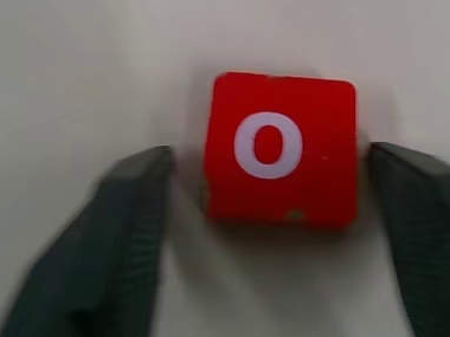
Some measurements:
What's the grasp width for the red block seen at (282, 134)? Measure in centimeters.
Just about 3.1 cm.
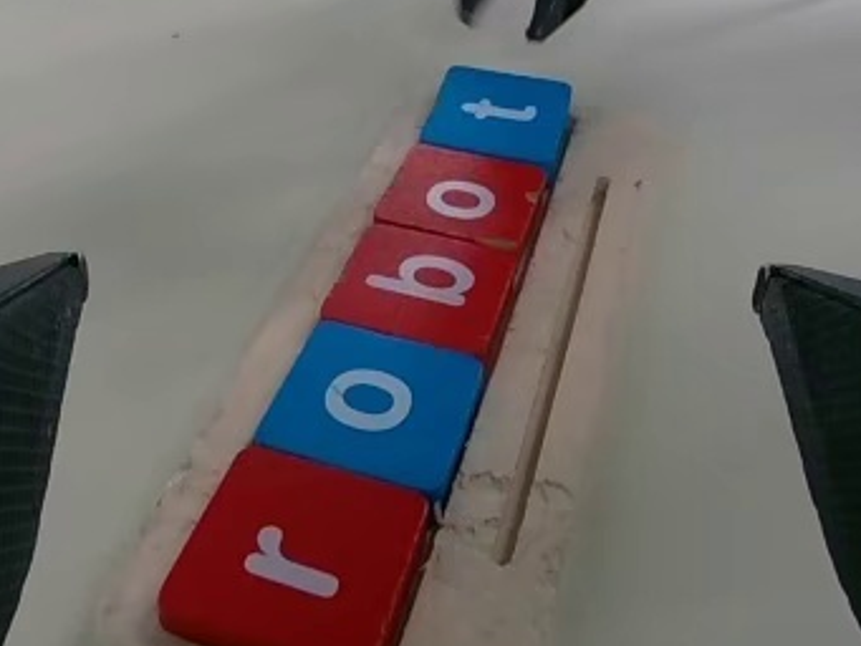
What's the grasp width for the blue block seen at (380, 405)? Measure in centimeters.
Just about 3.4 cm.
